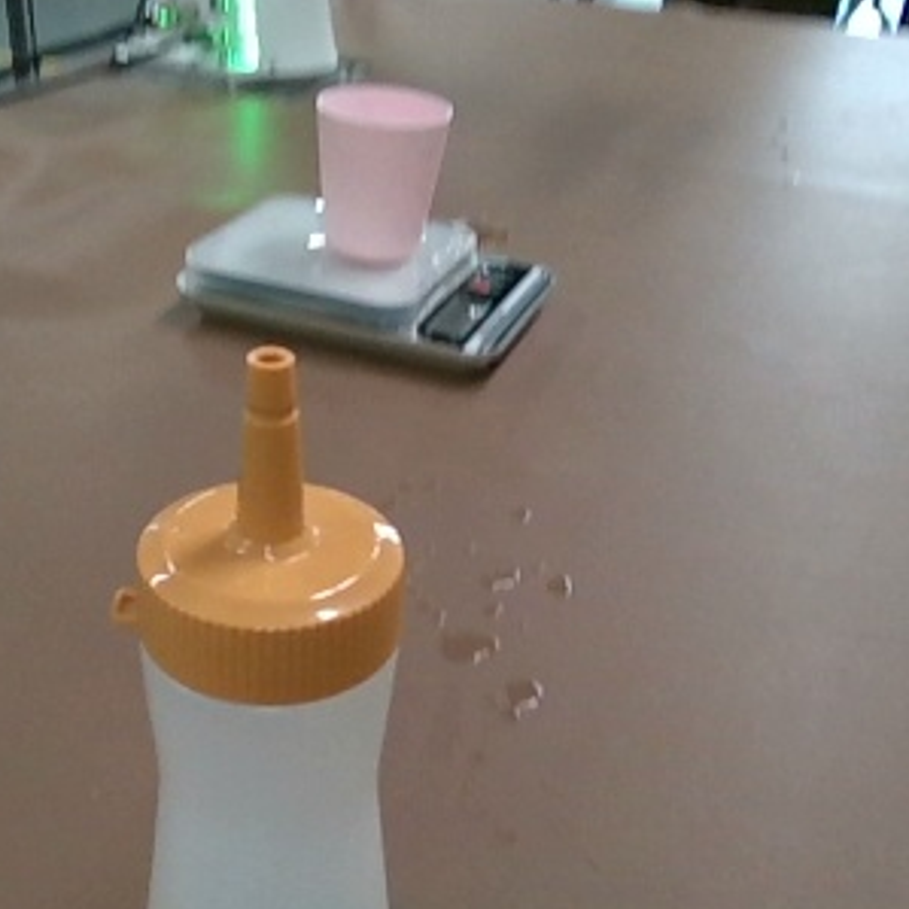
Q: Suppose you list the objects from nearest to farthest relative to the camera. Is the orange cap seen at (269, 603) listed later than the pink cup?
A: no
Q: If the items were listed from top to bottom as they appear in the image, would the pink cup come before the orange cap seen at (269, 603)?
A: yes
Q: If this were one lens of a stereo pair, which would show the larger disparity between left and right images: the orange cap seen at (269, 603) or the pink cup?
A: the orange cap
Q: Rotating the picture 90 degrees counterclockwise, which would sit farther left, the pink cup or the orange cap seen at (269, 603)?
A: the pink cup
